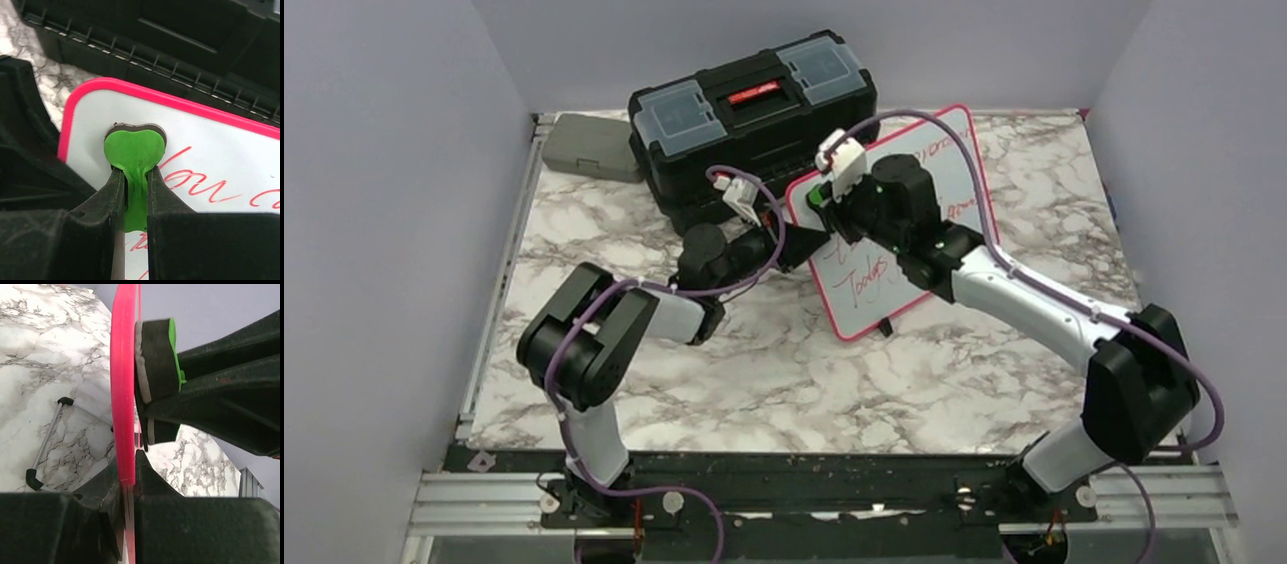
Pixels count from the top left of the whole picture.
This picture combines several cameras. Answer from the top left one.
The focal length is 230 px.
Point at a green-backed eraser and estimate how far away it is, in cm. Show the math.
Position in the image: (135, 146)
Edges: (132, 231), (135, 126)
Apparent size = √((135 − 132)² + (231 − 126)²) = 105 px
Actual size ≈ 6.3 cm
Distance = focal length × actual size ÷ apparent size = 230 × 6.3 ÷ 105 = 13.8 cm
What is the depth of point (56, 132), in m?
0.16
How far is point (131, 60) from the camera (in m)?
0.28
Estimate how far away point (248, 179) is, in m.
0.16
